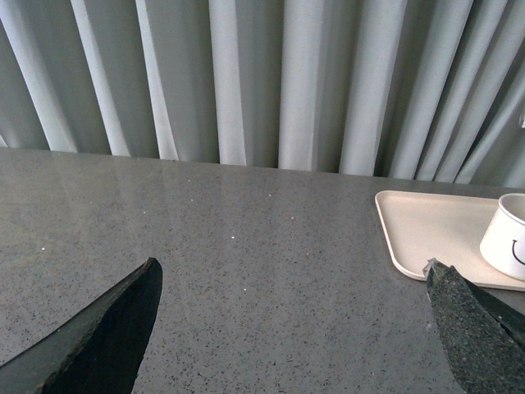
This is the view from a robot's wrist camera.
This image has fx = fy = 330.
Euclidean distance, fingertips → the mug?
Options: 81.8cm | 42.4cm | 157.8cm | 22.0cm
42.4cm
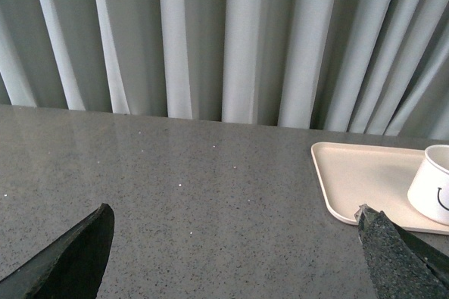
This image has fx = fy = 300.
Euclidean distance, fingertips → the mug?
Options: 135.1cm | 75.6cm | 42.3cm
42.3cm
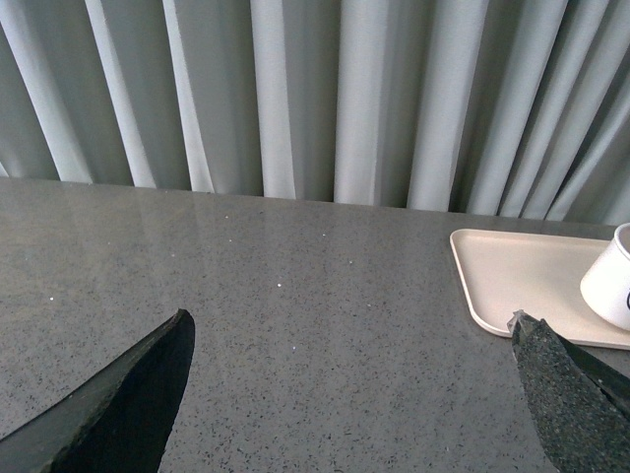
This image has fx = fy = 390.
Euclidean distance, fingertips → the mug?
Options: 41.7cm | 26.4cm
41.7cm
